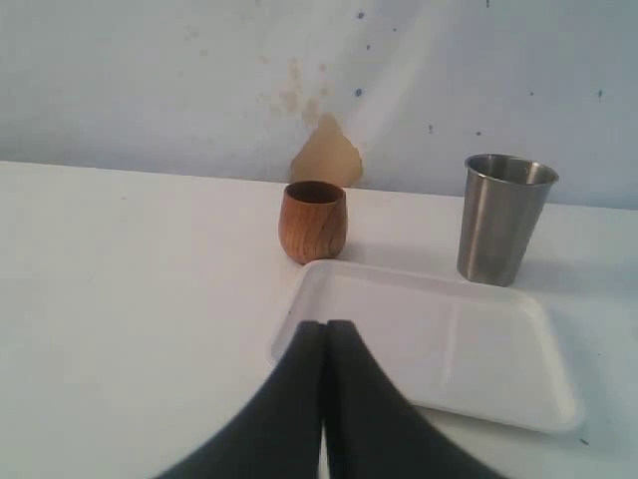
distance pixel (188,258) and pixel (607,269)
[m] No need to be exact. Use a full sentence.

The distance from pixel (188,258) to pixel (607,269) is 0.48 m.

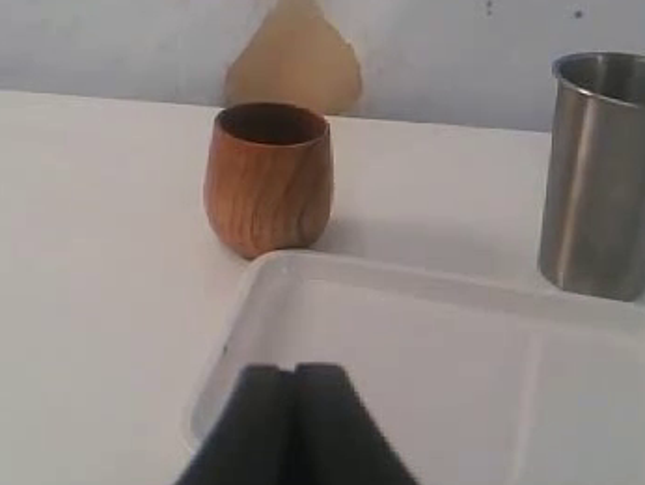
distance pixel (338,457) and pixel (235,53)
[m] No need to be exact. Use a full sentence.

The distance from pixel (338,457) to pixel (235,53) is 0.70 m.

